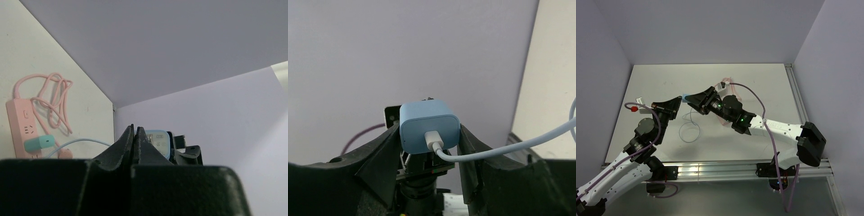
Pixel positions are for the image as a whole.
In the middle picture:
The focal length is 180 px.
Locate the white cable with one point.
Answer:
(499,150)

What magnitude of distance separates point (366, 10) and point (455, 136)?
572 millimetres

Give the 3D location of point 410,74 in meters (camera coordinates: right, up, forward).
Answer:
(-0.086, 0.110, 0.598)

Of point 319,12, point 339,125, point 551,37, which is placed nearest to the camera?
point 551,37

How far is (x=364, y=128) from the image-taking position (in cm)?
63.7

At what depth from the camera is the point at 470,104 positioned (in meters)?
0.63

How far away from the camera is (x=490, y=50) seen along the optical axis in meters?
0.59

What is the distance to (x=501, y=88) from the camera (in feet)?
2.05

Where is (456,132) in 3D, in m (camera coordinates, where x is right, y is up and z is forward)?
(0.016, -0.019, 0.129)

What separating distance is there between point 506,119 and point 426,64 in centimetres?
35.3

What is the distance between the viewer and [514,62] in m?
0.60

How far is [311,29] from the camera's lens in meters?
0.55

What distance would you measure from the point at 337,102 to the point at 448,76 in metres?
0.39

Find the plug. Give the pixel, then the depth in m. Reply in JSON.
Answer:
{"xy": [425, 120], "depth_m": 0.122}

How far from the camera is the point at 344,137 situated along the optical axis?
2.103ft

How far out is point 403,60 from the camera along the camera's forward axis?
587 millimetres

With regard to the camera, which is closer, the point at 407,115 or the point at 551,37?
the point at 407,115

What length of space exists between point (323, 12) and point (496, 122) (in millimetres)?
679

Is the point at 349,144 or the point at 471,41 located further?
the point at 349,144
